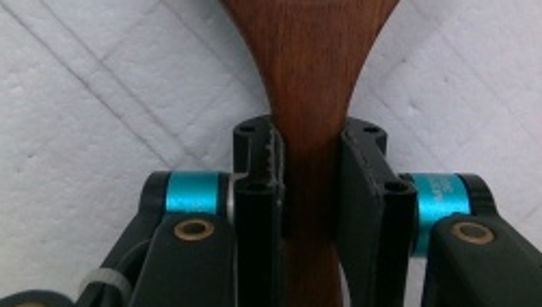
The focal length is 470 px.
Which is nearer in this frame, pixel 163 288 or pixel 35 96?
pixel 163 288

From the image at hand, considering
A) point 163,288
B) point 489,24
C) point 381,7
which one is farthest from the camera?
point 489,24

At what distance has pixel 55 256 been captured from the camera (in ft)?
0.370

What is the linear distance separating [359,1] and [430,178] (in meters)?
0.032

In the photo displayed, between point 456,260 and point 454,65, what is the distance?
0.190 ft

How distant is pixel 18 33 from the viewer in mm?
104

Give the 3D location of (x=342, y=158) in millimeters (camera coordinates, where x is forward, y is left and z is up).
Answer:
(85, -13, -1)

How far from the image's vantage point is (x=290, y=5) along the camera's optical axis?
0.080 m

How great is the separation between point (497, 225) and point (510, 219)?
0.049 meters

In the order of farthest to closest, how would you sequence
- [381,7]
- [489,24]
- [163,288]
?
[489,24]
[381,7]
[163,288]

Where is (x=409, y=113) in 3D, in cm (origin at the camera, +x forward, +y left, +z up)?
(10.7, -3.2, 0.9)

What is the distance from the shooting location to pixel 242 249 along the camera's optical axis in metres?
0.073

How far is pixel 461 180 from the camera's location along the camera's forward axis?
0.250 ft

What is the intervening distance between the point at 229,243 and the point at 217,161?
0.046m

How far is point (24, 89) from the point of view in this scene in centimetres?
10.6

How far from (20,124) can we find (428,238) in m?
0.091

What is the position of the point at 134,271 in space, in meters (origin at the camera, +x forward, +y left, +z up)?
(0.067, 0.019, -0.017)

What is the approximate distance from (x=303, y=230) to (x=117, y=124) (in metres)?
0.050

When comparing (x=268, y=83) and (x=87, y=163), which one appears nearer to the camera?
(x=268, y=83)

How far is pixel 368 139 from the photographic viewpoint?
0.083 meters

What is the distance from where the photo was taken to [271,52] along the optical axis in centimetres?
8.2

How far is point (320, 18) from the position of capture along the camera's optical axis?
0.080 m

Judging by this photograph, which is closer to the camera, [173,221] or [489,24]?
[173,221]
